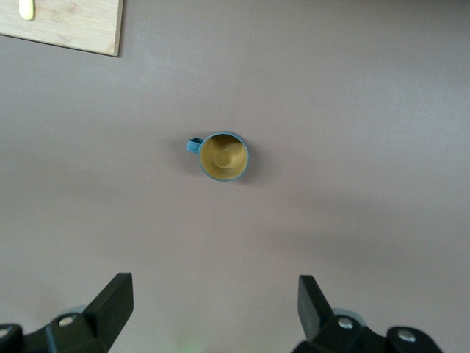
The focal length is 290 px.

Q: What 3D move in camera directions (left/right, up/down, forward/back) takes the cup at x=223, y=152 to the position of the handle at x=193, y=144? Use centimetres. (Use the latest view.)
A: Left by 4.6 centimeters, then up by 0.5 centimeters, then back by 8.1 centimeters
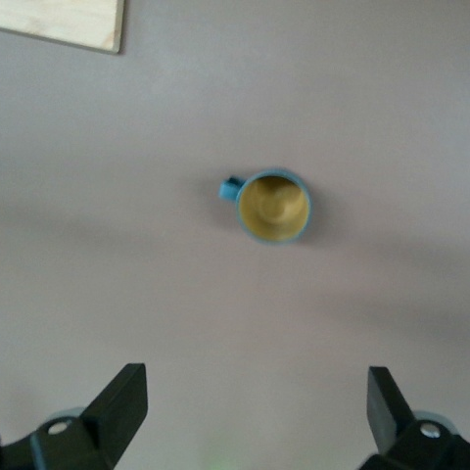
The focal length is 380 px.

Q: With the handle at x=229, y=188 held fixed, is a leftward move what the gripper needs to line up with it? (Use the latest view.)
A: Yes
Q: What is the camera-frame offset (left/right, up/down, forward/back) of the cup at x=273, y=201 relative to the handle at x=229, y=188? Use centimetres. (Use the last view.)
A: Right by 4.7 centimeters, then down by 0.7 centimeters, then forward by 8.4 centimeters
